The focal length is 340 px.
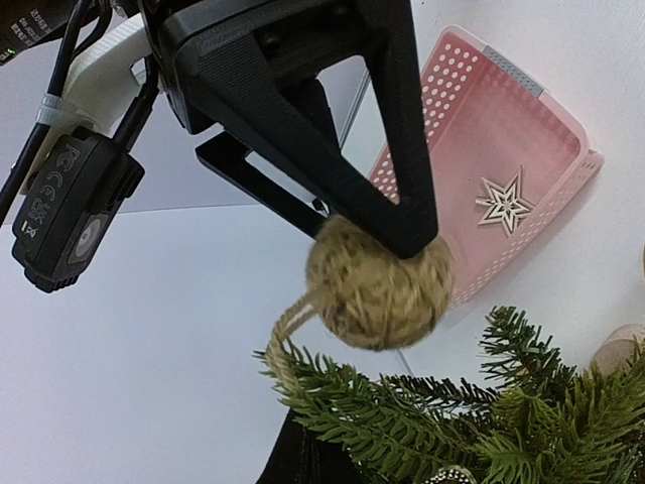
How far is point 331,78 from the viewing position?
58.6 cm

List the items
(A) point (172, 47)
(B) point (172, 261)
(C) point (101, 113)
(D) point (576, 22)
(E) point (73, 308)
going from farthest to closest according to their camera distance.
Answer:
(B) point (172, 261) > (E) point (73, 308) > (D) point (576, 22) > (C) point (101, 113) > (A) point (172, 47)

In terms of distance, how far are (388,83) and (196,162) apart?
59.9 centimetres

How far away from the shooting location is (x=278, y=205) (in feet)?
0.477

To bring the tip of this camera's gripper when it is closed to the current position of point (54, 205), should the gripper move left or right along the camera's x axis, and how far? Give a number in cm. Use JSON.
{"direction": "left", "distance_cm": 7.7}

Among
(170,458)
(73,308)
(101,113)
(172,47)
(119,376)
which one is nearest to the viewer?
(172,47)

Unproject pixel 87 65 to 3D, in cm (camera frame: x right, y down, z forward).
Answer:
(-6.7, -5.1, 7.8)

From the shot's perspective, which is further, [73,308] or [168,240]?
[168,240]

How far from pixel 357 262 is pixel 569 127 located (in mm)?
232

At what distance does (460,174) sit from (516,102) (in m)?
0.125

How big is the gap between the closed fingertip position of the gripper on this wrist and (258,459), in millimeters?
413

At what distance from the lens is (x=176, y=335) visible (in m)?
0.503

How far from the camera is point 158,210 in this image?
0.668 metres

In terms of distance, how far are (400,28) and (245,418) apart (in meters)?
0.501

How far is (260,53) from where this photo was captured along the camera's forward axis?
6.8cm

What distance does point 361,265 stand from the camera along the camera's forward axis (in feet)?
0.335

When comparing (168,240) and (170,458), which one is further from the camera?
(168,240)

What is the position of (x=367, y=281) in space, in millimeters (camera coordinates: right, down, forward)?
(16, 14, 101)

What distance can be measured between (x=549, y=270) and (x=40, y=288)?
1.358ft

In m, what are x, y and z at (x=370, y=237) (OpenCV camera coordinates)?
(0.017, 0.000, 0.105)

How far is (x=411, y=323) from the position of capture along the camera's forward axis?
0.100 m

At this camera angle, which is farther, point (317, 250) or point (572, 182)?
point (572, 182)

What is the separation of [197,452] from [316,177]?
46.5cm

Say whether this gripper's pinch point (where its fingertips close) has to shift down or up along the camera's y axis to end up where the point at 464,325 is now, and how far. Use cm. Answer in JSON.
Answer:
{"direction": "down", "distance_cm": 7.0}

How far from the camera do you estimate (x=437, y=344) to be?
18.82 inches

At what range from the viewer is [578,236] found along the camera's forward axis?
0.278 metres

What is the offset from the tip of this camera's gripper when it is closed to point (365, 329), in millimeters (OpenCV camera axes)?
(16, -24, 9)
